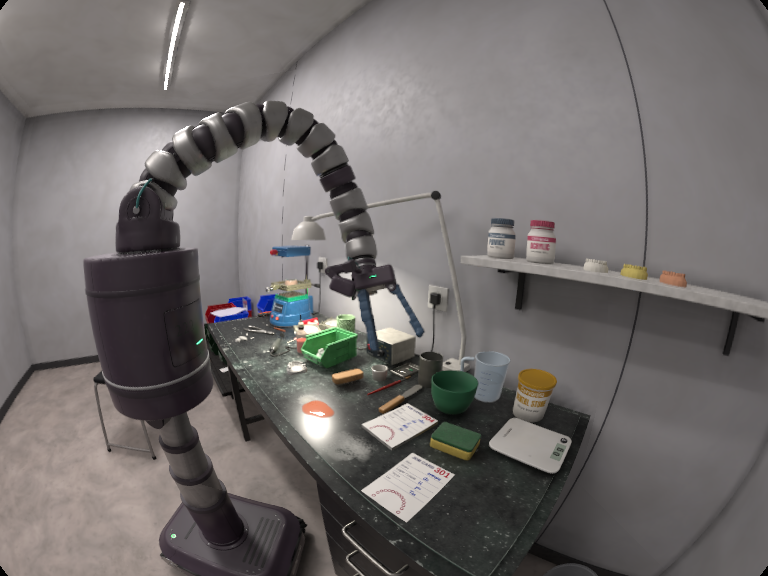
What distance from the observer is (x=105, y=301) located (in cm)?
34.8

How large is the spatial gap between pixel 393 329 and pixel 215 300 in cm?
254.8

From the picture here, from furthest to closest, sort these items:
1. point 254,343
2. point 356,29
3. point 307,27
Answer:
1. point 307,27
2. point 356,29
3. point 254,343

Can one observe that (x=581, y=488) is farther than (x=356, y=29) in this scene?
No

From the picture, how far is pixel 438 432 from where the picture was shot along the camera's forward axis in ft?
1.801

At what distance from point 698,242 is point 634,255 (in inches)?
7.59

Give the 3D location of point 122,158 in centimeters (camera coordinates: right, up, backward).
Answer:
(-258.1, 127.8, -176.3)

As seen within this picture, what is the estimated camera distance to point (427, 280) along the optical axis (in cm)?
102.8

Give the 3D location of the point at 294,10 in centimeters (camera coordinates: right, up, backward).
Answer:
(-53.2, 165.0, -106.3)

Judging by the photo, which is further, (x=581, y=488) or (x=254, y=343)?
(x=254, y=343)

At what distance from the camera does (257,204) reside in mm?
2294

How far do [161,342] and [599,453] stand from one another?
45.49 inches

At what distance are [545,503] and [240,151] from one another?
3.539 metres

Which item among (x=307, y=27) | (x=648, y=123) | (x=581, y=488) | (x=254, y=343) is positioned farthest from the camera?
(x=307, y=27)

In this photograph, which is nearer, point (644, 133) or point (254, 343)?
point (644, 133)

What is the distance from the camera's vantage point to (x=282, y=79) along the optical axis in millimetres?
1853

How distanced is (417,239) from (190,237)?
2598 mm

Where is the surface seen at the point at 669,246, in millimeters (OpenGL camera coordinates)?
(694, 101, -441)

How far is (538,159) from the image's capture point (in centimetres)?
67.4

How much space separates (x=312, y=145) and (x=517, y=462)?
0.850m

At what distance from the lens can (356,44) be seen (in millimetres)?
1161

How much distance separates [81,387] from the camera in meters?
1.364

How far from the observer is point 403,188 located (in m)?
1.061
